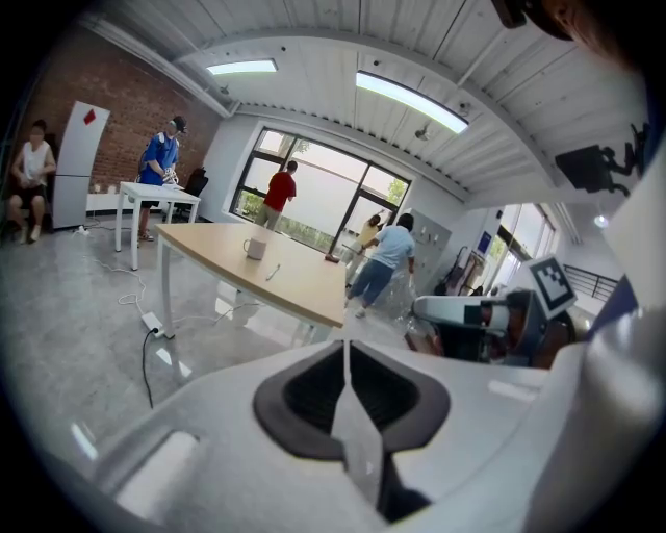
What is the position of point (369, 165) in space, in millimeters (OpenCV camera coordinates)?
(616, -1945, 2732)

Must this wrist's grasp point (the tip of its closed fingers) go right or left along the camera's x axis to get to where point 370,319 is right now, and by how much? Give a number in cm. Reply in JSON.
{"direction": "right", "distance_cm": 45.6}

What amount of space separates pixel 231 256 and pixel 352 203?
2.688 metres

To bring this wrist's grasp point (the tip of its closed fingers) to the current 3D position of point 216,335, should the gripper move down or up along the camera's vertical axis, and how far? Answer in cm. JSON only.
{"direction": "down", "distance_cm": 44.9}

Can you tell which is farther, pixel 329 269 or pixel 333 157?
pixel 333 157

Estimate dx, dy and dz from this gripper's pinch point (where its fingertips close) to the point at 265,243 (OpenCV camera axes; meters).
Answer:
(-0.337, -0.152, 0.563)

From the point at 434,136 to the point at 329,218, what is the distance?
2.232 meters

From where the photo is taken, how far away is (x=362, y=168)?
2.781 m

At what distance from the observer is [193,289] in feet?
3.672

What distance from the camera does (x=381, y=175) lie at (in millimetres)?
2806

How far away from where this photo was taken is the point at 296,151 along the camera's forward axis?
2.758 metres

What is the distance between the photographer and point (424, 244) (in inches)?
92.99

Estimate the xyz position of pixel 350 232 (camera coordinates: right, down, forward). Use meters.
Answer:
(0.235, -0.634, 3.056)

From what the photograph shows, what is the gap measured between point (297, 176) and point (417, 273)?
9.605 ft

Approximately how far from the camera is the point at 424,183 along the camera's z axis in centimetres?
255.5

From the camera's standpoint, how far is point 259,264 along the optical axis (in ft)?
2.127

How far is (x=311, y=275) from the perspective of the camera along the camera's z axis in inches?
31.78

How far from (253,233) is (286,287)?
0.715 meters

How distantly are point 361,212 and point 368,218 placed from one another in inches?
6.86

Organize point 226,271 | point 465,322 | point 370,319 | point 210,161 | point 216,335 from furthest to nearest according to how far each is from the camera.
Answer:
point 210,161 → point 370,319 → point 216,335 → point 226,271 → point 465,322

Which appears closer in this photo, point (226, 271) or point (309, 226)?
point (226, 271)

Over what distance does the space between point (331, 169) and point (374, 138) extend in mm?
981

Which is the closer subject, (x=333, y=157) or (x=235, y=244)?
(x=235, y=244)

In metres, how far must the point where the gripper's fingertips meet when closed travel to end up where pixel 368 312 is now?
2.354

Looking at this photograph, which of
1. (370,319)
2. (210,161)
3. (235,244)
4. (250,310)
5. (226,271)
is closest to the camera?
(226,271)

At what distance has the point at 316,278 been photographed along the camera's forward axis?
0.803m

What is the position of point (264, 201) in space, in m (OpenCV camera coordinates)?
(-1.212, -1.047, 2.354)
